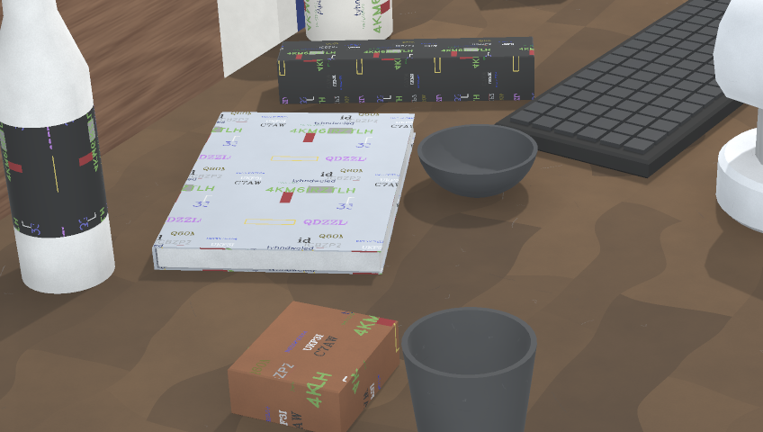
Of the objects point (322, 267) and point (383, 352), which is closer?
point (383, 352)

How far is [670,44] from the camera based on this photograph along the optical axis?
1.317 metres

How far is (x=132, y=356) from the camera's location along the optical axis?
0.953 meters

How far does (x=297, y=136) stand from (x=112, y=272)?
0.663 ft

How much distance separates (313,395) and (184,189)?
292 millimetres

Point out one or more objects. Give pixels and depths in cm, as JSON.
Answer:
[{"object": "bowl", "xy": [477, 157], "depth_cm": 115.8}, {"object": "book", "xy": [291, 194], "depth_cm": 109.9}]

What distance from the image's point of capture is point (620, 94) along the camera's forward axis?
4.035 ft

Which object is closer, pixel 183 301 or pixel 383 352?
pixel 383 352

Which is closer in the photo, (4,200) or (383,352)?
(383,352)

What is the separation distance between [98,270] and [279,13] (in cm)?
200.4

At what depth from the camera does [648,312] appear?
97.3 cm

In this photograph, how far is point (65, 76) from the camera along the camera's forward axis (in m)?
0.968

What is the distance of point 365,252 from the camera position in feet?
3.364

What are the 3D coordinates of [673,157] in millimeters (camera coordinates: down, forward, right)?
(-42, 1159, 210)

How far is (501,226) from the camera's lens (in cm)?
108.1

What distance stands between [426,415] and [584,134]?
0.422 metres

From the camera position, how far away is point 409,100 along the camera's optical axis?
127.5 cm

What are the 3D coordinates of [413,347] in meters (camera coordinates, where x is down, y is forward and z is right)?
(0.066, 0.812, 0.016)
